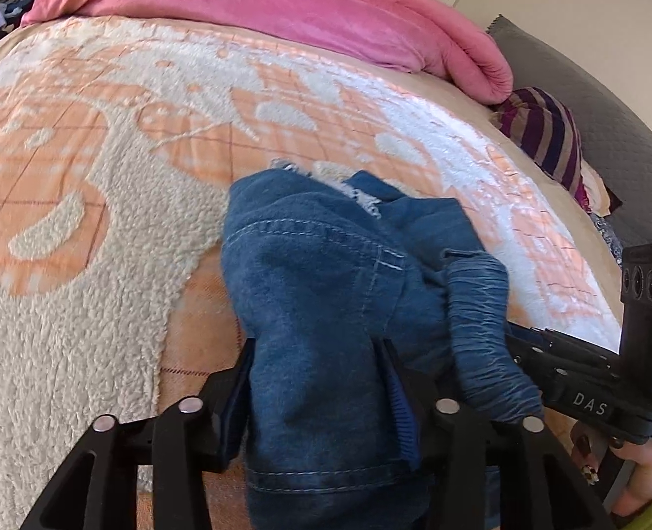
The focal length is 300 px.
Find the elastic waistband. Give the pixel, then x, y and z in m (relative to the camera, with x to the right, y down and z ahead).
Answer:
[483, 329], at (0.067, 0.027, 0.115)

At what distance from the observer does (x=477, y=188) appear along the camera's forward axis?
341mm

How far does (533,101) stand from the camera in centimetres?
85.8

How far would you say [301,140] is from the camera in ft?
0.776

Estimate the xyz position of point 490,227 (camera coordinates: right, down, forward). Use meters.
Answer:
(0.181, -0.043, 0.296)

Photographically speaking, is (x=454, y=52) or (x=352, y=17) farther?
(x=454, y=52)

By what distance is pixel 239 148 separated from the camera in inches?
7.86

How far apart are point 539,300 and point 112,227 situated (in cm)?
36.1

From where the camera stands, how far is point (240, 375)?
0.084 meters

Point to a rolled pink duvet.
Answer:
[271,3]

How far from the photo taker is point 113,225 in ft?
0.412

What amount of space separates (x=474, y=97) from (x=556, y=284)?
103.7 cm

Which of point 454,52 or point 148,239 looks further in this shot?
point 454,52

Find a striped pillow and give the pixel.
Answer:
[547,136]

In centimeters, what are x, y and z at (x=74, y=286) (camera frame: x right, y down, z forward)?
(-11.3, 0.8, 10.1)

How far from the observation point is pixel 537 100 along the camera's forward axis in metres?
0.852

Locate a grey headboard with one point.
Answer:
[626, 136]

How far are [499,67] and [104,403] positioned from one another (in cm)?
137.4

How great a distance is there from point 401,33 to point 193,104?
700 millimetres

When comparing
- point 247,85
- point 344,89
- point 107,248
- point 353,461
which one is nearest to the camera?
point 353,461

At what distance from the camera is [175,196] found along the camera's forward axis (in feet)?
0.499
